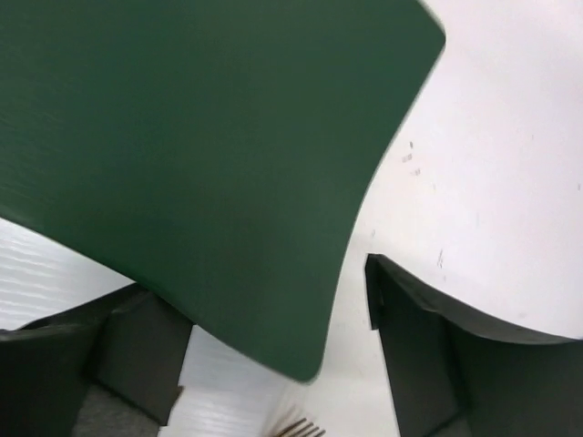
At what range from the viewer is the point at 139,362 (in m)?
0.09

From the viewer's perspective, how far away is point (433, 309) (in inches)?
3.43

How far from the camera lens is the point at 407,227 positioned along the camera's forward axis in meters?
0.28

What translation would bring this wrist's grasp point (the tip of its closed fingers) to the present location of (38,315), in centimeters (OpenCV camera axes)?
(-12.2, 3.0, 2.4)

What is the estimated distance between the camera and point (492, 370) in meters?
0.06

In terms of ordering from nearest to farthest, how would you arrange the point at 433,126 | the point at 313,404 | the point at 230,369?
the point at 230,369 < the point at 313,404 < the point at 433,126

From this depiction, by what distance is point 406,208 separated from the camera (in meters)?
0.28

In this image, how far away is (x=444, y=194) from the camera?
294mm

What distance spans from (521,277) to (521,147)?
124mm

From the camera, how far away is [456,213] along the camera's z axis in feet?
0.98

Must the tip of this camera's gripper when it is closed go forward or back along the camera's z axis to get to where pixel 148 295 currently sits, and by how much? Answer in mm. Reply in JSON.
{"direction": "back", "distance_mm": 51}

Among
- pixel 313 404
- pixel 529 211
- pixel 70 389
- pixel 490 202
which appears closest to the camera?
pixel 70 389

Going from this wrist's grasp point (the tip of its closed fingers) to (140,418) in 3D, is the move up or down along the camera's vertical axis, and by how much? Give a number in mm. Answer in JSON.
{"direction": "down", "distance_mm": 35}

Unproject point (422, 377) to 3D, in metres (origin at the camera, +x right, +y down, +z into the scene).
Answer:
(0.030, 0.040, 0.087)

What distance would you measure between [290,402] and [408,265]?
13.1 centimetres

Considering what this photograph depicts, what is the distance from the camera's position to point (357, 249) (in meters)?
0.26

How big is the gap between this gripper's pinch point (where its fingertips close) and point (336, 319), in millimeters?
115

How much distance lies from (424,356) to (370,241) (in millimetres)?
176

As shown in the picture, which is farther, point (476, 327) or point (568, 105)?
point (568, 105)

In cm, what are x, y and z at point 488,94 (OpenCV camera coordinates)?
(17.1, -11.0, 32.0)

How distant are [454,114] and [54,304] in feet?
1.02

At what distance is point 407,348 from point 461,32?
305mm

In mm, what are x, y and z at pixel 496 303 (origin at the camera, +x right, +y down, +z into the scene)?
(178, 79, 320)

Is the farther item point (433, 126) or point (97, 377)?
point (433, 126)

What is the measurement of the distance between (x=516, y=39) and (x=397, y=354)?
0.36m

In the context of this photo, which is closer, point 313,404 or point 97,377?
point 97,377

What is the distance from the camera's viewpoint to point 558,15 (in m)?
0.37
